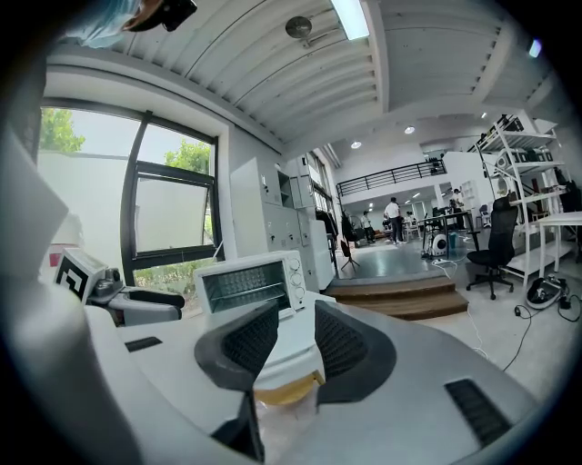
Prompt: The spot at pixel column 372, row 260 — depth?
Response: 2.81 m

Prompt: Could you estimate how far the spot at pixel column 237, row 240 is from the camera?
Response: 1.30 m

Prompt: Depth-wise, which is further back, the spot at pixel column 290, row 279 or the spot at pixel column 329, row 228?
Response: the spot at pixel column 329, row 228

Prompt: Depth to the spot at pixel column 280, row 116, please.
Response: 1.74 m

Prompt: what depth is the spot at pixel column 363, row 283 at
Response: 1.90 m

Prompt: What is the distance between the camera and the spot at pixel column 287, row 292?
Response: 0.55 m

